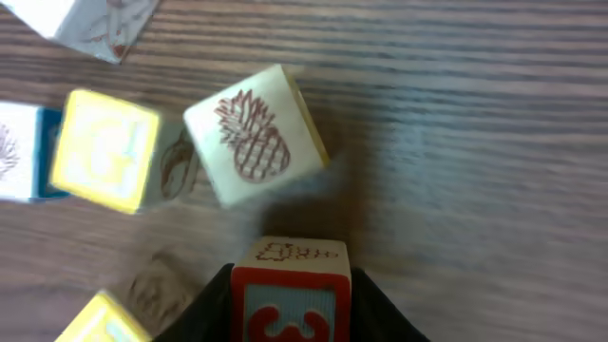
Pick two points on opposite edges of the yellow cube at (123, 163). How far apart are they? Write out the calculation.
Real span ≈ 3.2 cm
Edges: (111, 207), (140, 104)
Span in the image = √((140 - 111)² + (207 - 104)²) = 107 px
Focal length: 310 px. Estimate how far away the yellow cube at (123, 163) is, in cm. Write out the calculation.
Distance = focal length × real span / span in the image = 310 × 3.2 / 107 = 9.3 cm
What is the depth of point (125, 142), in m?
0.088
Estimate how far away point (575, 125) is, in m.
0.099
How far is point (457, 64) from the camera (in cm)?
10.3
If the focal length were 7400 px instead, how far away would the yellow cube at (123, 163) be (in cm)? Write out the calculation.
Distance = focal length × real span / span in the image = 7400 × 3.2 / 107 = 221.3 cm
